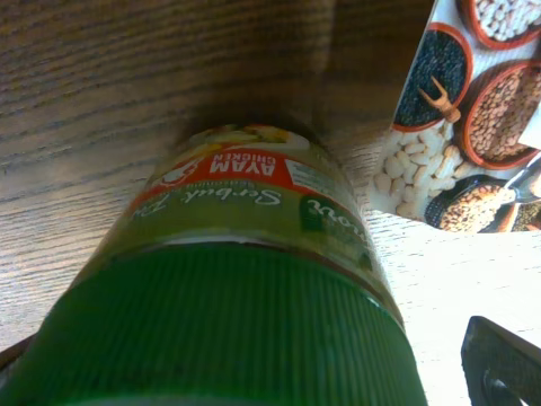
> The green-lidded jar near column 225, row 308: how do the jaws need to move on all three axes to get there?
1 cm to the left, 4 cm up, 4 cm back
